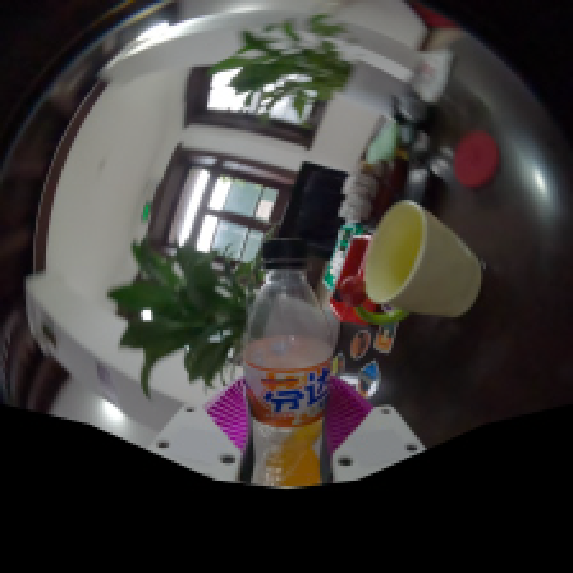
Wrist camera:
closer one (the point at x=295, y=170, the point at x=431, y=359) ... the point at x=431, y=359
closer one (the point at x=454, y=257, the point at x=147, y=226) ... the point at x=454, y=257
closer one (the point at x=338, y=367, the point at x=106, y=267) ... the point at x=338, y=367
3D dist the point at x=431, y=359 to the point at x=425, y=415 ... 6 cm
lens-to-point at x=425, y=415 distance ... 16 cm
